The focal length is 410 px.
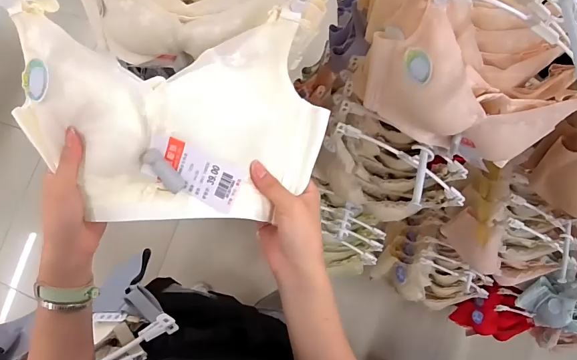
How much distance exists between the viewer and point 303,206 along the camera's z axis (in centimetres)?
38.6

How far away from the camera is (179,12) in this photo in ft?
1.380

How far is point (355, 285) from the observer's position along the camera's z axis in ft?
4.755

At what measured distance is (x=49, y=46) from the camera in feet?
0.927

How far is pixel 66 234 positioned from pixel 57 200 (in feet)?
0.105

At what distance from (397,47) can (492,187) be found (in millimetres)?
473

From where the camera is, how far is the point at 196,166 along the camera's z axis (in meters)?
0.353

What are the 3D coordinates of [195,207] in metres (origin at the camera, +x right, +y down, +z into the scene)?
(-0.083, 0.025, 0.363)

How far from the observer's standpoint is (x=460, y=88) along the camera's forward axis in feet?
1.464

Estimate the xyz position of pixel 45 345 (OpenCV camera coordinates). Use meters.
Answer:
(-0.239, 0.174, 0.342)

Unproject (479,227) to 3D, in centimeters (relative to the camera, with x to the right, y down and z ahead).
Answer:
(41.4, 8.8, 79.9)

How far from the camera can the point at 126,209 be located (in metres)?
0.347

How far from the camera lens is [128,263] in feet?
4.144

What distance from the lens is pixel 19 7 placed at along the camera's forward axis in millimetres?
272
